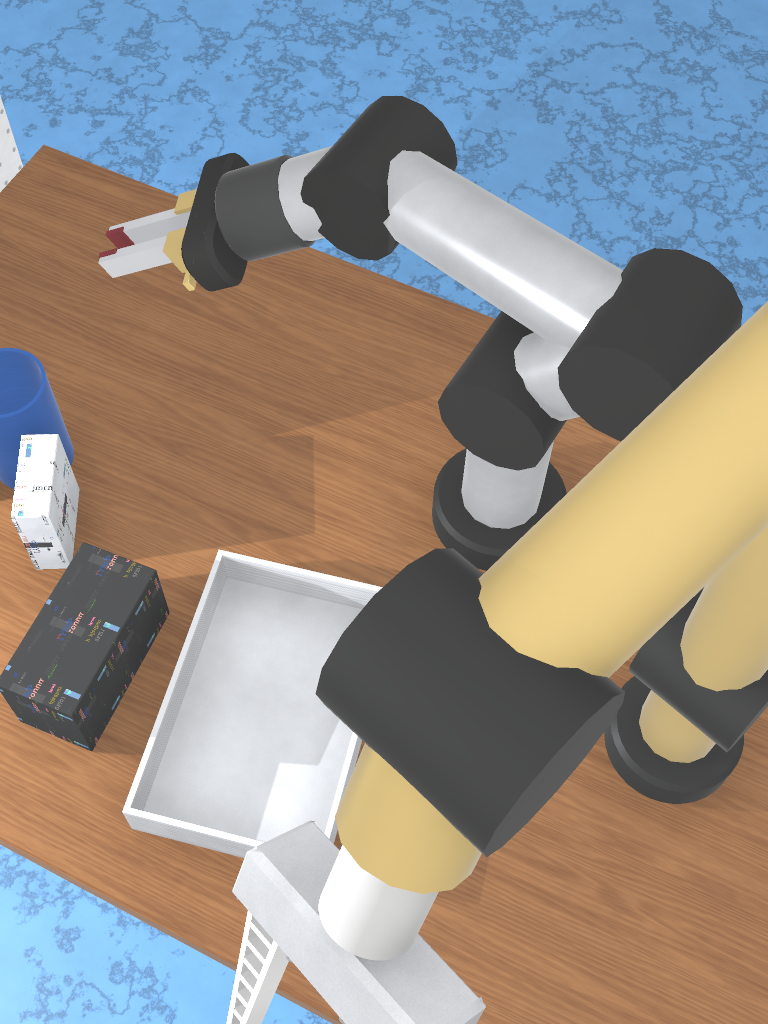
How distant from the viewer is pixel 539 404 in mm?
812

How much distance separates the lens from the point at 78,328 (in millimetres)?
1116

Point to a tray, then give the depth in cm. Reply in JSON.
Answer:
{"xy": [250, 712], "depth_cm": 92.6}

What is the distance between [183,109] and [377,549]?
1.469 metres

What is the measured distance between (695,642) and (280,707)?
13.08 inches

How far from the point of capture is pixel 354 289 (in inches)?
45.01

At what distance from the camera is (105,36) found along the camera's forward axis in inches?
90.86

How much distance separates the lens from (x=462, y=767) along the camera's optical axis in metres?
0.398

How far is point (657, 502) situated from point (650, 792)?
53.2 centimetres

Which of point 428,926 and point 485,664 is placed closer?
point 485,664

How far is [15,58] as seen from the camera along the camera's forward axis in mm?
2273

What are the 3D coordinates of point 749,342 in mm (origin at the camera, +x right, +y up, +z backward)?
(125, 58, -417)

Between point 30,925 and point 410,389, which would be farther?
point 30,925

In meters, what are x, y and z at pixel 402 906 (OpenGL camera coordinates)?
(0.007, -0.149, -0.461)

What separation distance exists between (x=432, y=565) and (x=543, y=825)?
51.7 cm

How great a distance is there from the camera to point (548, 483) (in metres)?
0.996

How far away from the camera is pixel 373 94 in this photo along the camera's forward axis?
2236 mm
